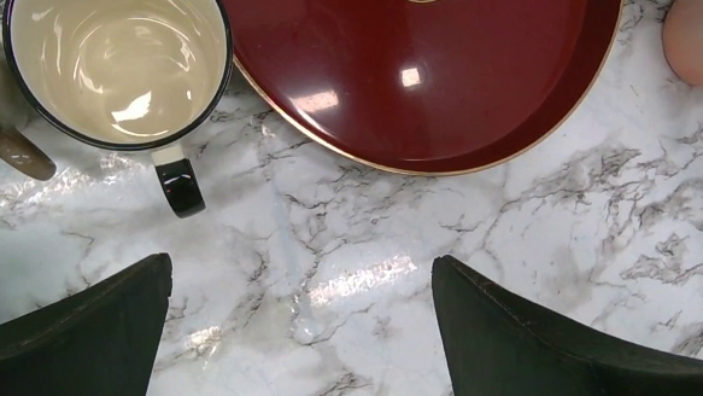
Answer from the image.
<question>Which horizontal direction must the mug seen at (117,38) itself travel to be centred in the picture?</question>
<answer>Right.</answer>
<question>Which horizontal direction does the red plate seen at (426,41) take toward the mug in this image, right or left?</question>
<answer>Left.</answer>
